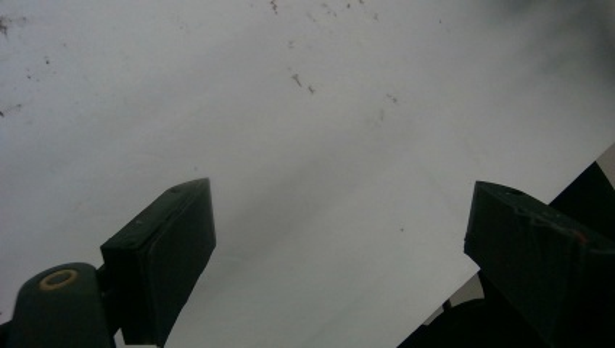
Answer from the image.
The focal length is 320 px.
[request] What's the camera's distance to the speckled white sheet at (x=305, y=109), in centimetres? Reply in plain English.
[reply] It's about 18.0cm away.
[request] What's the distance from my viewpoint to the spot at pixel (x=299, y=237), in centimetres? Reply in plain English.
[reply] About 17.5cm.
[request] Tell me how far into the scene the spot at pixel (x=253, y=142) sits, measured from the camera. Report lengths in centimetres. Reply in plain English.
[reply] Somewhere near 17.2cm.
